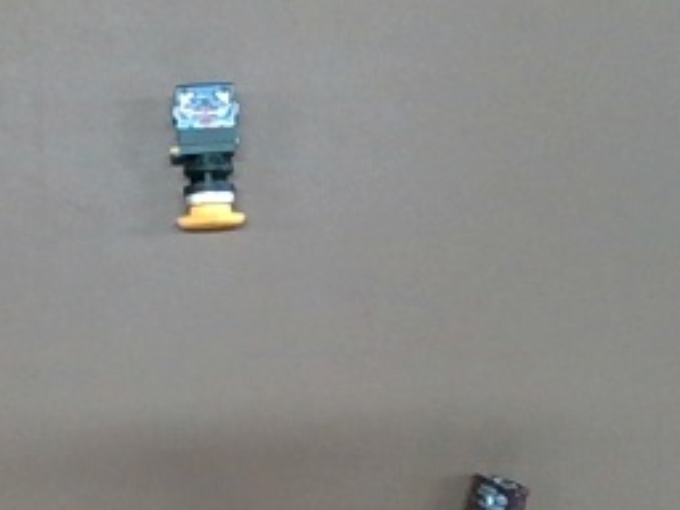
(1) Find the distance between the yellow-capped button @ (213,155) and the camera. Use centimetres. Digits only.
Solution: 57.9
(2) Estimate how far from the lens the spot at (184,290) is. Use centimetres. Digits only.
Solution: 60.3
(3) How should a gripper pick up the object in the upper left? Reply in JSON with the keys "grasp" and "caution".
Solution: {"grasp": "close the jaws across its narrow dark middle section", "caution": "grip gently and avoid pressing on the end cap"}
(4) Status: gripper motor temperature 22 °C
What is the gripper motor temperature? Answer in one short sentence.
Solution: The gripper motor temperature is 22 °C.
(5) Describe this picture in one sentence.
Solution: A small dark part with a yellow-orange cap lies on a plain greyish-brown surface, with another small dark object partly cut off at the bottom edge.
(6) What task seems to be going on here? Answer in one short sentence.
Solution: It may be a pick-up task with small objects on a plain surface, though no action is visible.
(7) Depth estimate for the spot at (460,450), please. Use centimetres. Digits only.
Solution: 63.3
